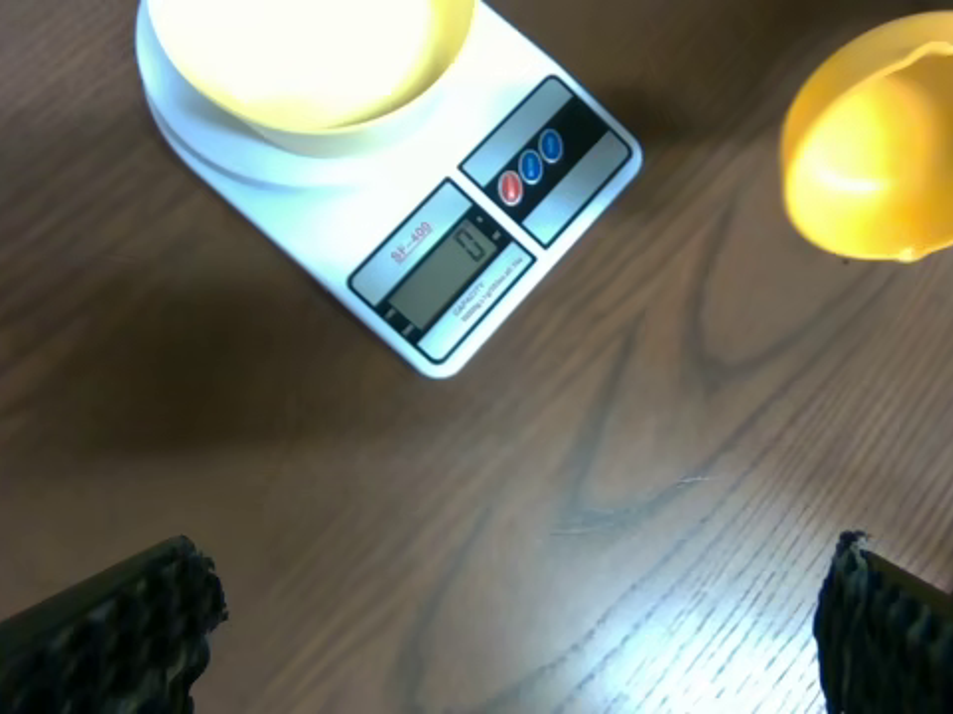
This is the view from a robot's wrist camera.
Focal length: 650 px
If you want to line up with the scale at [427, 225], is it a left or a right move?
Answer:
left
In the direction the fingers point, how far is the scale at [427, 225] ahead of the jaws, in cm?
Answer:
21.4
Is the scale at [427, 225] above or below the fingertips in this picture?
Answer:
above
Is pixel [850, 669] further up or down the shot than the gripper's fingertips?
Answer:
down
